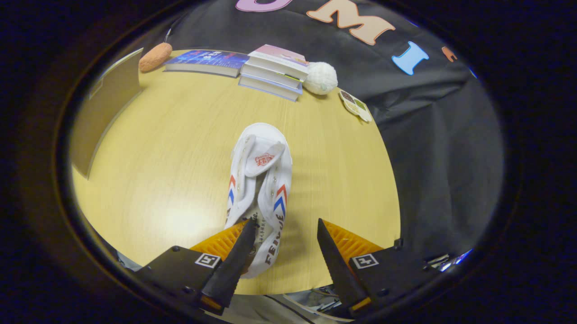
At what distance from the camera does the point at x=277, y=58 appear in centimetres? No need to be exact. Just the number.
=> 28
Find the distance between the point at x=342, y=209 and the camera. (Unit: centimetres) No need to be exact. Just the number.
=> 26
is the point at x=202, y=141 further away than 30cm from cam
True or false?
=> false
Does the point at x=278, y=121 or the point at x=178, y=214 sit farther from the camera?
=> point at x=278, y=121
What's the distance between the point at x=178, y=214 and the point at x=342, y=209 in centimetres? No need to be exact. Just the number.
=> 27
